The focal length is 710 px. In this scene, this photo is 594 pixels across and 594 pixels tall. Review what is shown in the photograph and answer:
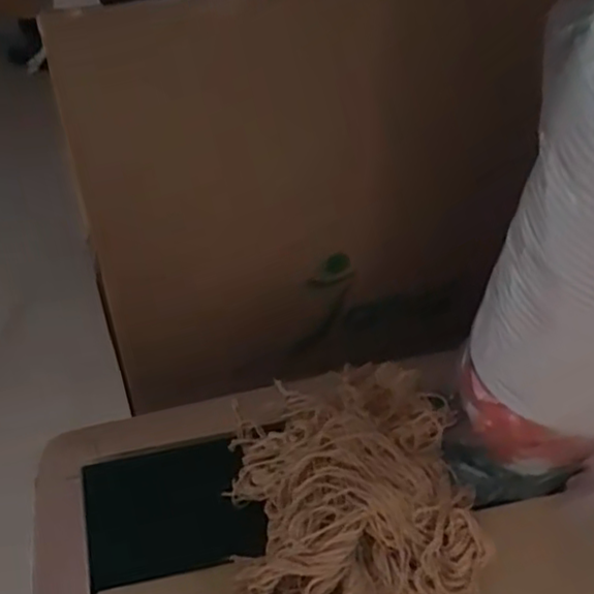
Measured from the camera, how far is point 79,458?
0.704m

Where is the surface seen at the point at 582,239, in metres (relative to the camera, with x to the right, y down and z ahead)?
(0.173, -0.034, 0.452)

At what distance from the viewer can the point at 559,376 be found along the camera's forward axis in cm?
55.2

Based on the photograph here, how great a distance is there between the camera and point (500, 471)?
0.693m

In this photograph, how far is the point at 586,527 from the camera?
66.0 cm

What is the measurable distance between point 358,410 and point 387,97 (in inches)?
11.77

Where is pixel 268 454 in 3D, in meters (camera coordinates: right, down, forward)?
(-0.027, 0.150, 0.662)

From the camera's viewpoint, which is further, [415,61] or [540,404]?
[415,61]

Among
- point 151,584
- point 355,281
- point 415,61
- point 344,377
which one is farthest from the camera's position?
point 355,281

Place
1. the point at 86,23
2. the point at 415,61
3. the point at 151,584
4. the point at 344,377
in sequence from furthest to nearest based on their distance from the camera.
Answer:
the point at 344,377 > the point at 415,61 > the point at 151,584 > the point at 86,23

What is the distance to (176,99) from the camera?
2.062 feet

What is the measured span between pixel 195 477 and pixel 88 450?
11.5 cm

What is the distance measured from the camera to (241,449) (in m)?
0.705

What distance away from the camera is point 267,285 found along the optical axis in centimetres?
85.4

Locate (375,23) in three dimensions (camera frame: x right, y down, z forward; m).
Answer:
(0.065, -0.229, 0.629)

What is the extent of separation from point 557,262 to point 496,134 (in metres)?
0.317

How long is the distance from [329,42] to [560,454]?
415 millimetres

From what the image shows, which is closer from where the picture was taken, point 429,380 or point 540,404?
point 540,404

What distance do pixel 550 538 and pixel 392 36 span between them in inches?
19.09

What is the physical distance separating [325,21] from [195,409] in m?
0.388

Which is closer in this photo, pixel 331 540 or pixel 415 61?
pixel 331 540

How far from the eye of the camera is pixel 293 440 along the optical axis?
25.68 inches

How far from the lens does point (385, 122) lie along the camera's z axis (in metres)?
0.724
